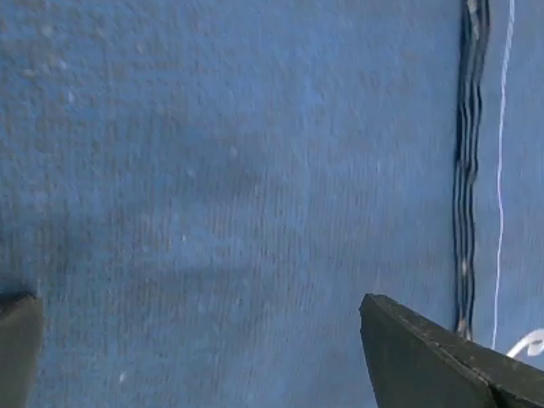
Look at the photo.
The distance between the lens and the point at (113,318) is 159mm.
From the lens, the point at (59,40) is about 132mm away.
Measured point to point, the point at (59,40) and the point at (83,44) are 6mm apart.
